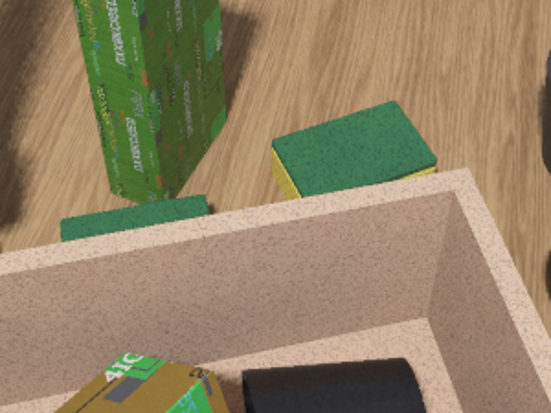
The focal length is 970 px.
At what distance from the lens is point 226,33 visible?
715 millimetres

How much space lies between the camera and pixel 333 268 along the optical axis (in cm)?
50.0

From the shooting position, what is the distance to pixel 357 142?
0.604 metres

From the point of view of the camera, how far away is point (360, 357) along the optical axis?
21.55 inches

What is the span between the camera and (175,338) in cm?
51.7

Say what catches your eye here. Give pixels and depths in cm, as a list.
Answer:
- sponge (351, 153): 59.9 cm
- box (153, 43): 51.0 cm

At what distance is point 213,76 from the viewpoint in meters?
0.608

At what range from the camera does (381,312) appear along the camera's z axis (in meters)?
0.547
